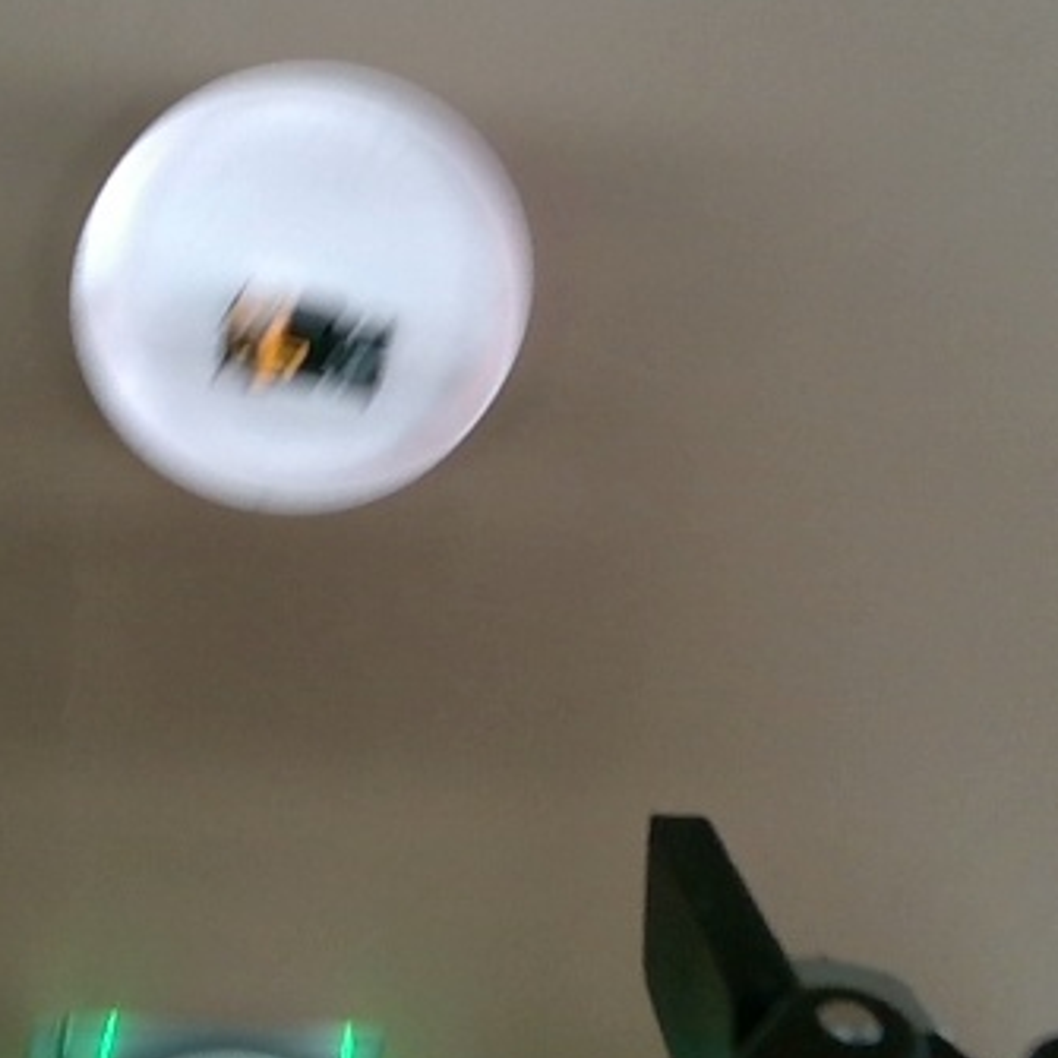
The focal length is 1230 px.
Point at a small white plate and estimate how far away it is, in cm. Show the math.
Pixel: (320, 191)
Opposite edges: (74, 287), (529, 287)
Span in pixels = 529 - 74 = 455 px
Actual span ≈ 19.0 cm
Distance = focal length · actual span / span in pixels = 1230 · 19.0 / 455 = 51.4 cm
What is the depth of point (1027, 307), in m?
0.547
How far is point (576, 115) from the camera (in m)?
0.506
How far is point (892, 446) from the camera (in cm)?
56.8
